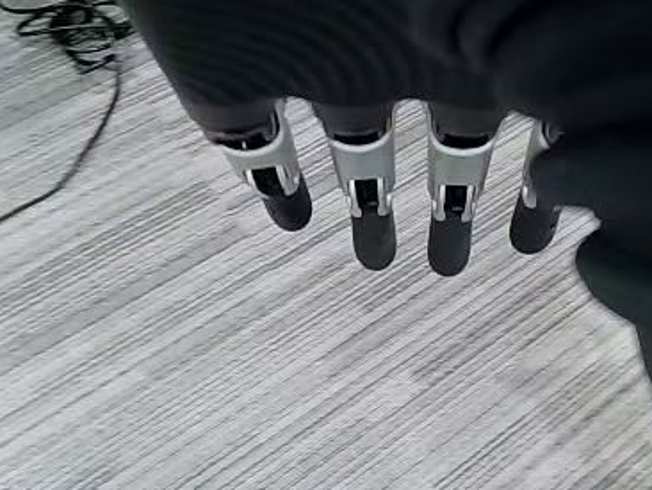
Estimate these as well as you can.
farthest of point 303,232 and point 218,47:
point 303,232
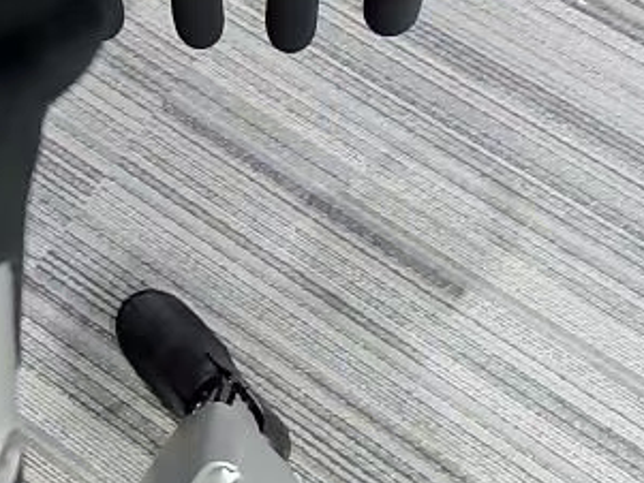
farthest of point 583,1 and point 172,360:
point 583,1
